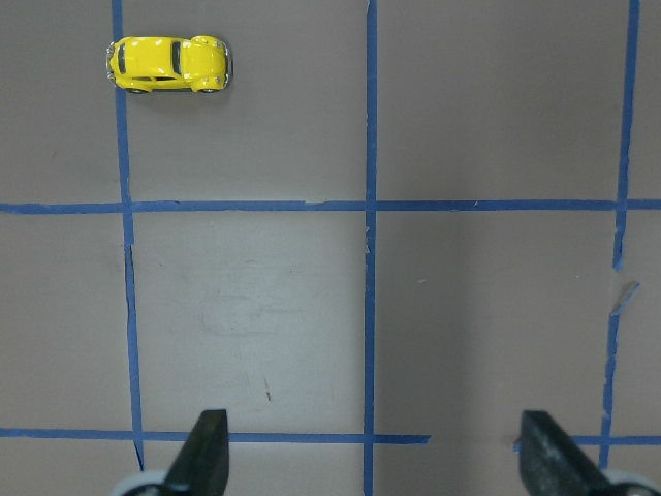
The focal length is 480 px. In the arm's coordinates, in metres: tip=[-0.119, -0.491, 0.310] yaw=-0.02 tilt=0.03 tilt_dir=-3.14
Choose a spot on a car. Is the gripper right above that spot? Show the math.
Car: at (155, 64)
Spot straight below the gripper: (355, 273)
Error right in the image ≈ -0.179 m
Error up in the image ≈ 0.195 m
Image right, in the arm's axes = (cos(yaw), sin(yaw)) = (cos(-0.02), sin(-0.02)) = (1.000, -0.020)
Image up, in the arm's axes = (-sin(yaw), cos(yaw)) = (0.020, 1.000)
Move = error right × image right + error up × image up = -0.179 × (1.000, -0.020) + 0.195 × (0.020, 1.000) = (-0.175, 0.199) m
New position = tip + move = (-0.119, -0.491) + (-0.175, 0.199) = (-0.294, -0.292) m
Length of the move = √((-0.175)² + 0.199²) = 0.265 m
Lined up (within 0.02 m)? 0.265 ≥ 0.02, so no
